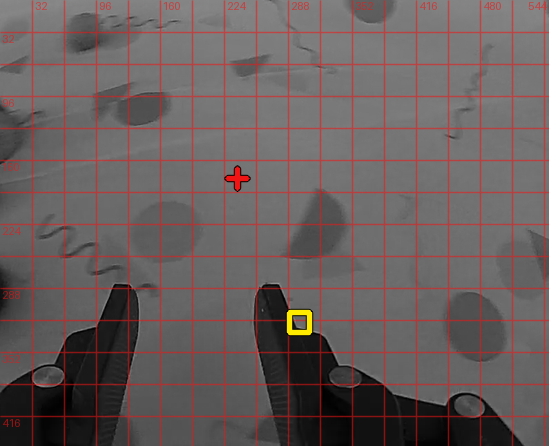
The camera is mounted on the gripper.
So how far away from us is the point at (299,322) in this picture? 0.159 meters
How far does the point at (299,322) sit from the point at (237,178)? 0.074 meters
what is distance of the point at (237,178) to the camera 0.195 meters
